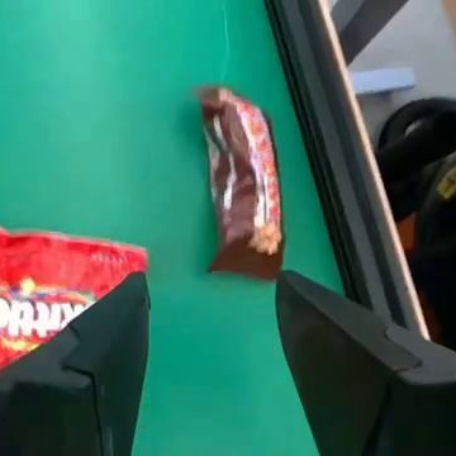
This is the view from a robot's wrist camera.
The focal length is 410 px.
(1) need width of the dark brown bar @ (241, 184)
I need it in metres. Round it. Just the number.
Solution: 0.03
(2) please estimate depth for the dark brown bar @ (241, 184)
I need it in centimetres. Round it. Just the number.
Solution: 17
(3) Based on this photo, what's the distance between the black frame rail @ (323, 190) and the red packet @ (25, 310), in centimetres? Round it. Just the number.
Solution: 15
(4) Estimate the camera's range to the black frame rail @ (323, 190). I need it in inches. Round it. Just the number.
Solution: 8
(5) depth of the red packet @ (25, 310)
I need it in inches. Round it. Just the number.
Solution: 7
